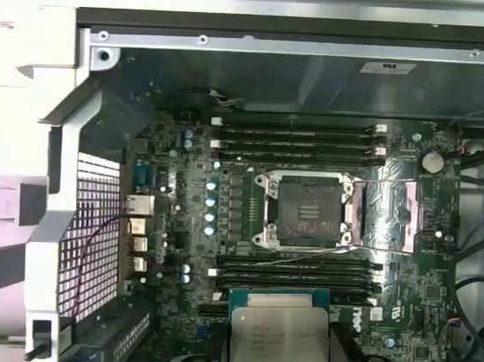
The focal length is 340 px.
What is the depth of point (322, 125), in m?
0.321
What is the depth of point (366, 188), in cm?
32.5
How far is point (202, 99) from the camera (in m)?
0.295
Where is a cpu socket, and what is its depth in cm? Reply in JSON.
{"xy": [312, 208], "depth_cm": 32.1}
